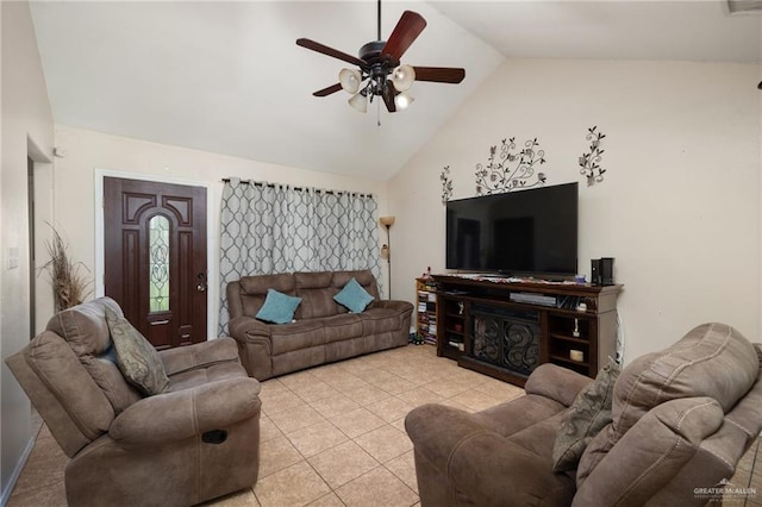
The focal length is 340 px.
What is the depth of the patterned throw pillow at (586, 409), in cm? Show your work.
Endpoints: (620, 370), (552, 464)
Actual size: about 41.1 cm
Size in the image = sqrt((620 - 552)^2 + (464 - 370)^2) = 116 px
Depth = focal length * actual size / size in the image = 340 * 41.1 / 116 = 120.5 cm
